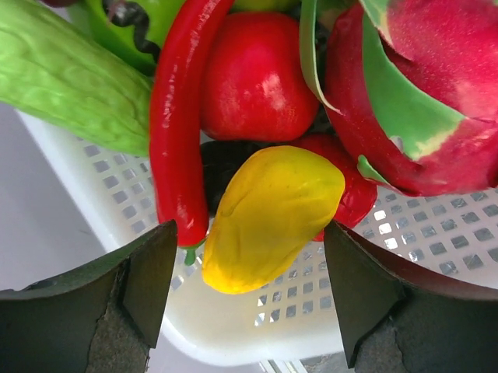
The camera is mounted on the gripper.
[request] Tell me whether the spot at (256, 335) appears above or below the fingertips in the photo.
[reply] below
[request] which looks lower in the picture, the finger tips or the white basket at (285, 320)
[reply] the white basket at (285, 320)
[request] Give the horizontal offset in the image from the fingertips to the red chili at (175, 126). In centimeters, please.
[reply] left by 3.6 centimeters
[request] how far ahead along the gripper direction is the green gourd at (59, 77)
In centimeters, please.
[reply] 3.8 centimeters
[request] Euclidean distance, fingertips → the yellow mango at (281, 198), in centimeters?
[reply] 2.9 centimeters
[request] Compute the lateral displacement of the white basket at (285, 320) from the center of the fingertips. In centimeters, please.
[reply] right by 1.9 centimeters
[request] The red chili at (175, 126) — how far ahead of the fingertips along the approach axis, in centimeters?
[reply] 3.5 centimeters
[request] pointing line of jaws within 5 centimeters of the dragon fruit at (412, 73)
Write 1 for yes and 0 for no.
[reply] 0
